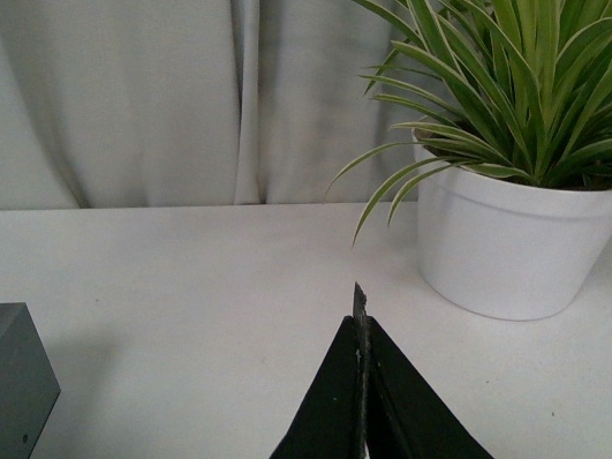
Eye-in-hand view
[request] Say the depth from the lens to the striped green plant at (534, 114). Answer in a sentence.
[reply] The striped green plant at (534, 114) sits about 30.6 centimetres away.
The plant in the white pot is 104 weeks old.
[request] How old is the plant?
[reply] The plant is 104 weeks old.
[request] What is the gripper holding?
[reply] The gripper isn't holding anything.
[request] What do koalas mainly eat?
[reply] Koalas mainly eat eucalyptus leaves.
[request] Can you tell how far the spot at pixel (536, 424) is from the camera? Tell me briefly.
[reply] Close to 28.9 centimetres.
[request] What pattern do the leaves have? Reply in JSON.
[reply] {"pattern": "striped"}
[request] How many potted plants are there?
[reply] Just one
